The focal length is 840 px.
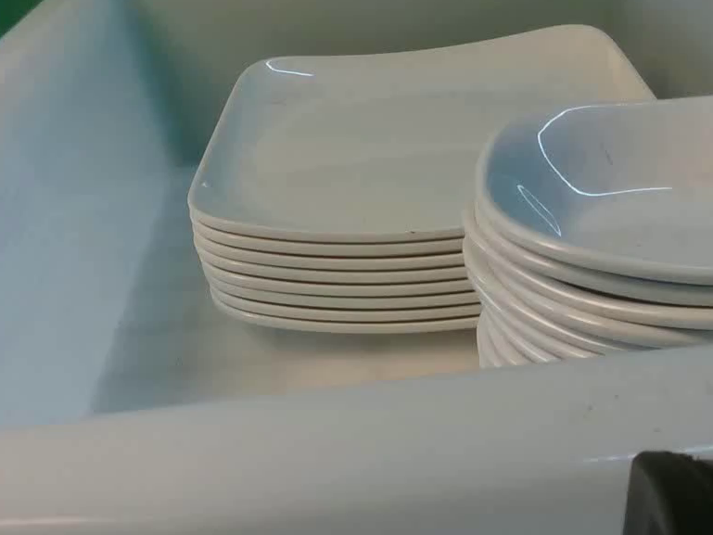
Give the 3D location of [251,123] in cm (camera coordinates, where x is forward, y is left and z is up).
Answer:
(49.1, 6.1, 8.3)

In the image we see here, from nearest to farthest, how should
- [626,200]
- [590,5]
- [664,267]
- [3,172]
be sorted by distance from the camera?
[664,267] < [626,200] < [3,172] < [590,5]

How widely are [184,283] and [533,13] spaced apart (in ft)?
0.988

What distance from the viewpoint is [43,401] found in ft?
1.143

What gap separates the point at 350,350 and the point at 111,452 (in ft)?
0.829

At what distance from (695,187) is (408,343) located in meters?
0.166

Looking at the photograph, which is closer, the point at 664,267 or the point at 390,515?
the point at 390,515

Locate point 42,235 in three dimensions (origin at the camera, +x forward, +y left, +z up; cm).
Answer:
(37.7, 13.9, 1.4)

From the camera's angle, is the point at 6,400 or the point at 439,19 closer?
the point at 6,400

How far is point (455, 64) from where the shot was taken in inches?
20.52

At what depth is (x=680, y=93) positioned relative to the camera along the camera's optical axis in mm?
515

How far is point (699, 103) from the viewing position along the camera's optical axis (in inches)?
11.28

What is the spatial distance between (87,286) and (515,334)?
249 millimetres

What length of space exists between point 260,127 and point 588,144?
0.248 metres

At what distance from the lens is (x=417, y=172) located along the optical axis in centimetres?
42.8

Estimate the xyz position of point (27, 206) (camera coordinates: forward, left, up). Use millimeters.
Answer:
(369, 142, 26)

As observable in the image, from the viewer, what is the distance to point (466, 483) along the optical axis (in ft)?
0.456

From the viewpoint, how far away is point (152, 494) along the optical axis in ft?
0.472

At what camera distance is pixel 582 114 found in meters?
0.285

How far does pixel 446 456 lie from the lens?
0.143m

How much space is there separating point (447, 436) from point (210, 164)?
31.1 cm

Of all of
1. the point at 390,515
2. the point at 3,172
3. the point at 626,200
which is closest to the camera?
the point at 390,515

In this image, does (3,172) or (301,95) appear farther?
(301,95)
